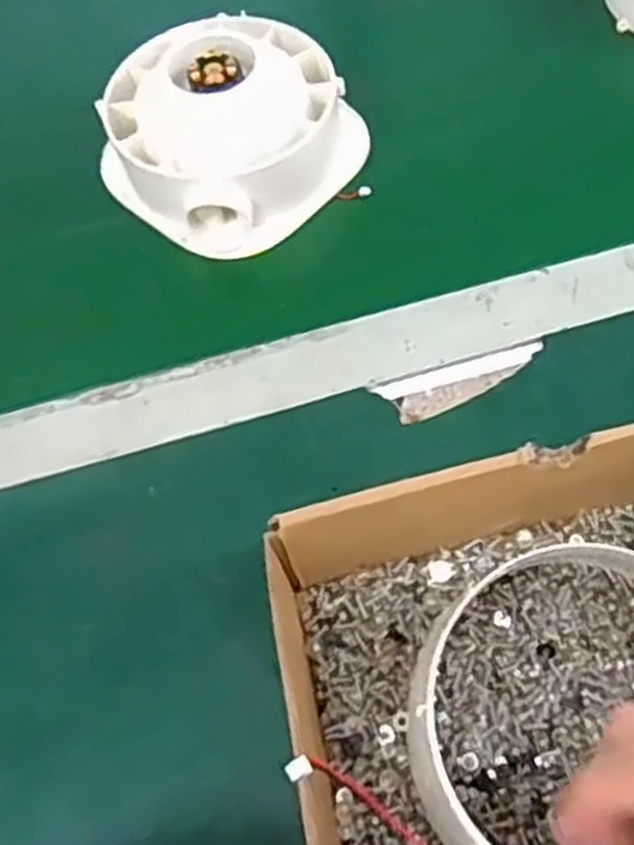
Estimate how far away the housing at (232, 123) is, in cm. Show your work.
Edge pixels: (105, 136), (370, 136)
True size ≈ 15.0 cm
Apparent size = 370 − 105 = 265 px
Focal length ≈ 870 px
Depth = focal length × true size / apparent size = 870 × 15.0 / 265 = 49.2 cm
